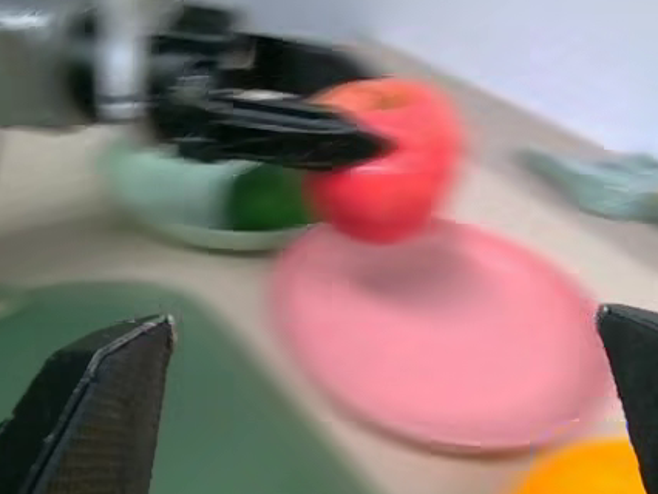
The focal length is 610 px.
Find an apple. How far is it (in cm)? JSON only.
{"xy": [385, 198], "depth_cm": 27.6}
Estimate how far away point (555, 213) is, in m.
0.520
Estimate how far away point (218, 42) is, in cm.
25.5
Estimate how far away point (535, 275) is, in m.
0.403
